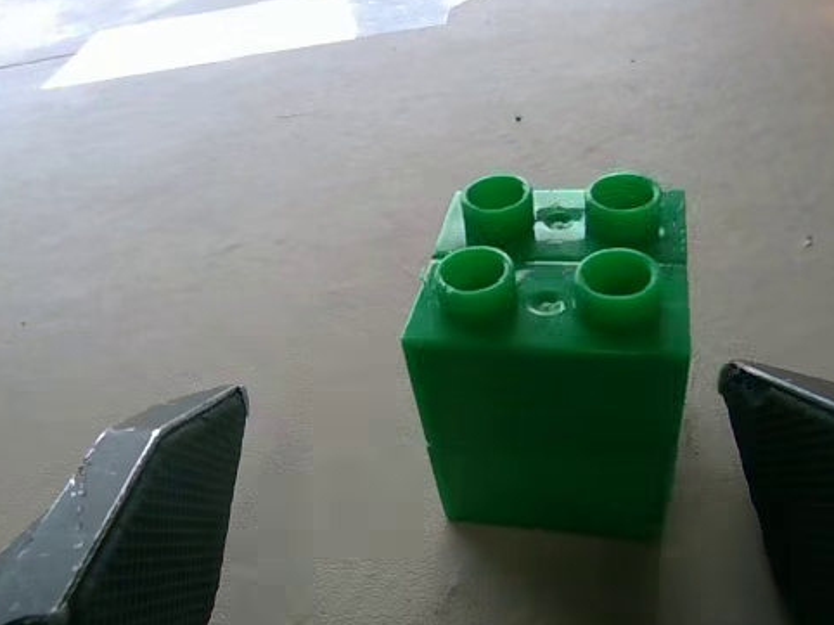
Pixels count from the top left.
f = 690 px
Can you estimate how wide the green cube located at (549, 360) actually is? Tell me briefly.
I'd estimate 3.1 cm.
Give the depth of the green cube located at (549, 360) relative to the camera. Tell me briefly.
That's 7.5 cm.
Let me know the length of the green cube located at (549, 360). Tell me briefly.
close to 4.7 cm
